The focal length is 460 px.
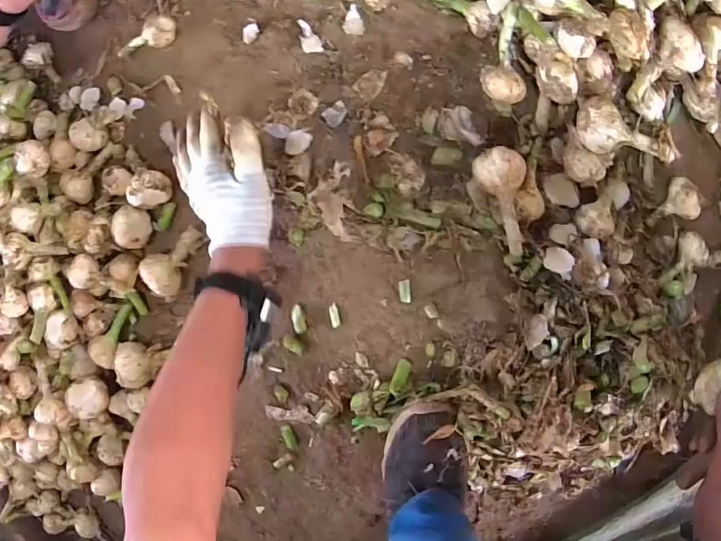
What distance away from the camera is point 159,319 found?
0.583 meters

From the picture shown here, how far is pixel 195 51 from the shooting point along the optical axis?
50.6cm

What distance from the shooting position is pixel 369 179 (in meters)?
0.492

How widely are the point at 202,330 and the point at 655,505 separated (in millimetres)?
628

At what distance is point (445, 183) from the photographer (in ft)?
1.573

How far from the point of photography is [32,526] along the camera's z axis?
0.702 metres

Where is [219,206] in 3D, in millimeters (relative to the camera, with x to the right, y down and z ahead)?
(-134, -62, 420)

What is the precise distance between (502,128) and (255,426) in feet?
1.560

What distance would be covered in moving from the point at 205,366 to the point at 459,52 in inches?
16.22

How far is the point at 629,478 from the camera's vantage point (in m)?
0.485

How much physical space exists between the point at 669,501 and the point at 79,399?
859 mm

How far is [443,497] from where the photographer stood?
1.390 feet

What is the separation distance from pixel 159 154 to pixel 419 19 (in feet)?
1.193

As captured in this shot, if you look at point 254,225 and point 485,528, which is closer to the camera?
point 254,225

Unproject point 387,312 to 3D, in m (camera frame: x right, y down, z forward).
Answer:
(0.030, 0.047, 0.513)

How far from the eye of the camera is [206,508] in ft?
0.953

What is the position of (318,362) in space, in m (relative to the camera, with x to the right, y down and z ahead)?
(-0.049, 0.109, 0.535)

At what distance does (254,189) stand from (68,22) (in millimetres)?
453

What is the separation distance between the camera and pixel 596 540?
0.498m
